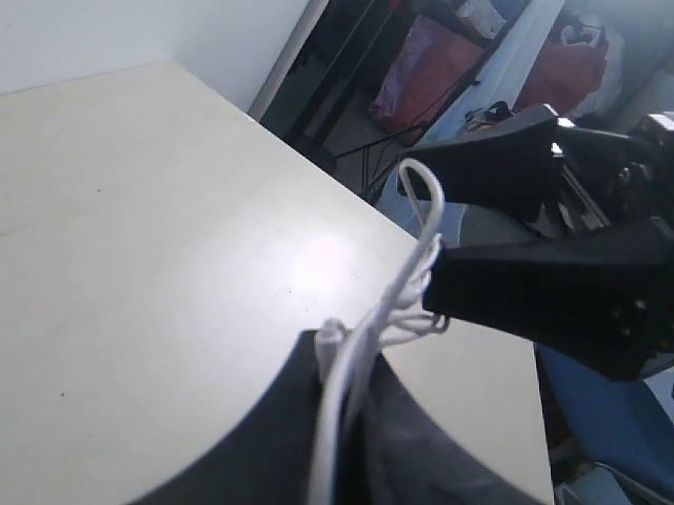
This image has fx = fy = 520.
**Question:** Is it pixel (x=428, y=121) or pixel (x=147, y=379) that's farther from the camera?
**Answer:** pixel (x=428, y=121)

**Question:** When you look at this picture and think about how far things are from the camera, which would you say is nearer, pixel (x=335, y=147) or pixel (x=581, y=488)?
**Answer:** pixel (x=581, y=488)

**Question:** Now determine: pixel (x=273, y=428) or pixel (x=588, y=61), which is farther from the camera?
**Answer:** pixel (x=588, y=61)

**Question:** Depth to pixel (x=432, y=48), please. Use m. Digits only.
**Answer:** 3.51

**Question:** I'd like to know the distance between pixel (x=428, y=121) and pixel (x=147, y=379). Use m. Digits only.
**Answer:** 2.16

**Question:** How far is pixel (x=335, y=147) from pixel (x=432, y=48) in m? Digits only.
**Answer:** 1.09

